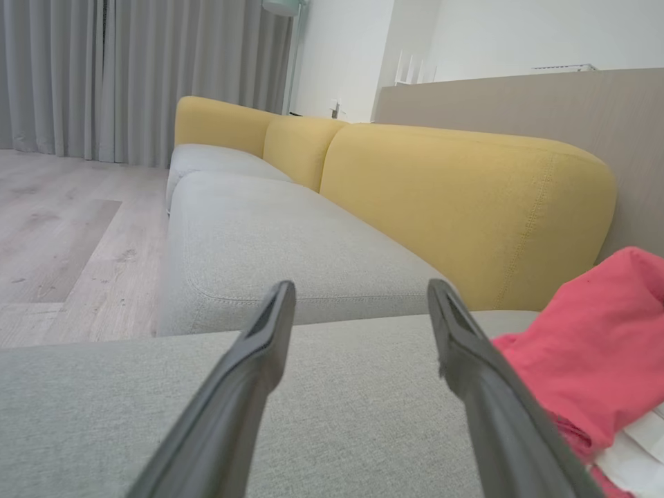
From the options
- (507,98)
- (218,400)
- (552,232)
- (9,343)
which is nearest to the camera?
(218,400)

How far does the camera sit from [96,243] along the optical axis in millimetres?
1387

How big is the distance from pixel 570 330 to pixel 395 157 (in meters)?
0.868

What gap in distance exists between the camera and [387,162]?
1.100 metres

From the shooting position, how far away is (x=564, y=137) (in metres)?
0.874

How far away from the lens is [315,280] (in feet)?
1.871

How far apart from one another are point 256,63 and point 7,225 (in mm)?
2562

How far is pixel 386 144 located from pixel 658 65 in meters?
0.802

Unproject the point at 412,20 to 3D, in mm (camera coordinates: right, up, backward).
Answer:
(412, 1172, -1726)

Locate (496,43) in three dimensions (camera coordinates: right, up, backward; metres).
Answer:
(0.707, 0.887, -1.413)

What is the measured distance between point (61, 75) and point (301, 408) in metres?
3.643

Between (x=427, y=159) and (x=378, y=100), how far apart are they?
102.3 cm

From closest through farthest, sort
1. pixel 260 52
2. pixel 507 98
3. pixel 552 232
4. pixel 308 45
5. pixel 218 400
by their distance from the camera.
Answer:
1. pixel 218 400
2. pixel 552 232
3. pixel 507 98
4. pixel 308 45
5. pixel 260 52

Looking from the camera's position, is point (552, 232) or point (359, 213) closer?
point (552, 232)

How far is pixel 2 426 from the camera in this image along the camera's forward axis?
0.200 meters

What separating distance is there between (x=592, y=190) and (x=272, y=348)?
0.811 metres

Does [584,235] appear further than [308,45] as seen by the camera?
No

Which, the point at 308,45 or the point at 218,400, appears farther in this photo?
the point at 308,45

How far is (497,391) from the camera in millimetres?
63

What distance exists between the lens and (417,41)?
1.769m

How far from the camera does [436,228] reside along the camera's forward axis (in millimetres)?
852

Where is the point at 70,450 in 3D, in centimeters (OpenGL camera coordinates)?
(-14.8, -11.4, -19.1)

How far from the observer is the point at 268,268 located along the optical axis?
566 mm
